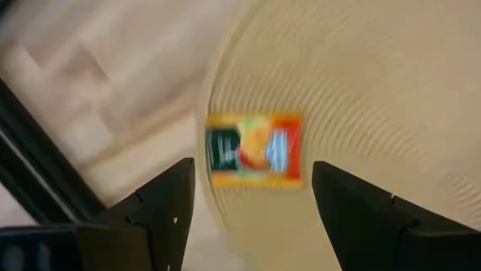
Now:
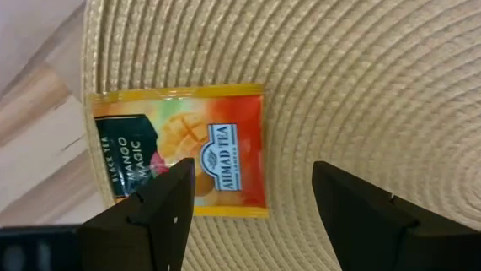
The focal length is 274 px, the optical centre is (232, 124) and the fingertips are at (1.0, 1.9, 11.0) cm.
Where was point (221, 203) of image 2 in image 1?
[273, 180]
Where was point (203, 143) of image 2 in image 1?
[266, 143]
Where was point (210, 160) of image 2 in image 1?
[270, 153]
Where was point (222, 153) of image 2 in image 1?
[277, 149]
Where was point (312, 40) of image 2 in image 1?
[329, 88]
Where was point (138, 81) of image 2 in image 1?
[232, 108]
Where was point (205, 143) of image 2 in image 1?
[267, 144]
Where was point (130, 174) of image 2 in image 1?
[221, 161]
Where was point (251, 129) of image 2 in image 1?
[293, 137]
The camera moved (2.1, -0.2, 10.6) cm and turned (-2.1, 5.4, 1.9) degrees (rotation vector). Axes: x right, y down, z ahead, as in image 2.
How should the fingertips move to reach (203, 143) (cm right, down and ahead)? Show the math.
Same point in image 1: (266, 143)
Lens distortion: small
Corrected for the turn = (266, 143) rotated by (2.1, -5.4, -1.9) degrees = (240, 132)
Disparity in x = 240 - 203 = 37 px
Pixels from centre = 240 - 232 = 8 px
Depth = (focal length × move right - pixels from centre × move ahead) / disparity = (274 × 2.1 - 8 × 10.6) / 37 = (575.4 - 84.8) / 37 = 490.6 / 37 = 13.3 cm
Right of the camera = (x - centre x) × depth / focal length = (203 - 232) × 13.3 / 274 = -1.4 cm
Down from the camera = (y - centre y) × depth / focal length = (143 - 124) × 13.3 / 274 = 0.9 cm
From the fingertips = (right, down, depth) - fingertips = (-1.4, 0.9, 13.3) - (1.0, 1.9, 11.0) = (-2.4, -1.0, 2.3) cm
Between the fingers? no
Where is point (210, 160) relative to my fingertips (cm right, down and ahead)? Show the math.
Same point in image 1: (270, 153)
Lens distortion: small
Corrected for the turn = (270, 153) rotated by (2.1, -5.4, -1.9) degrees = (245, 142)
Disparity in x = 245 - 210 = 35 px
Pixels from centre = 245 - 232 = 13 px
Depth = (focal length × move right - pixels from centre × move ahead) / disparity = (274 × 2.1 - 13 × 10.6) / 35 = (575.4 - 137.8) / 35 = 437.6 / 35 = 12.5 cm
Right of the camera = (x - centre x) × depth / focal length = (210 - 232) × 12.5 / 274 = -1.0 cm
Down from the camera = (y - centre y) × depth / focal length = (160 - 124) × 12.5 / 274 = 1.6 cm
From the fingertips = (right, down, depth) - fingertips = (-1.0, 1.6, 12.5) - (1.0, 1.9, 11.0) = (-2.0, -0.3, 1.5) cm
Between the fingers? no
